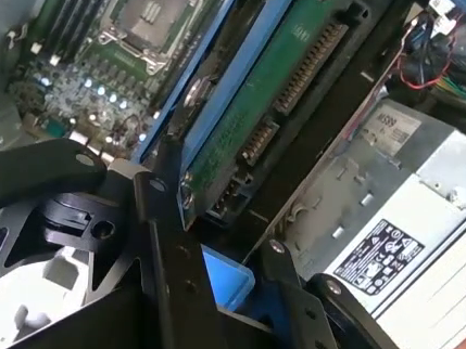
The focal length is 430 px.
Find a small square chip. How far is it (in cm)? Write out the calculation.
Location: (154, 8)
Opposite edges: (127, 0), (172, 25)
Apparent size = √((172 - 127)² + (25 - 0)²) = 51 px
Physical size ≈ 5.0 cm
Depth = focal length · physical size / apparent size = 430 · 5.0 / 51 = 42.2 cm
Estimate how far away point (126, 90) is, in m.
0.459
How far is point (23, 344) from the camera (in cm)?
6.7
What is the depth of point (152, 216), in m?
0.102
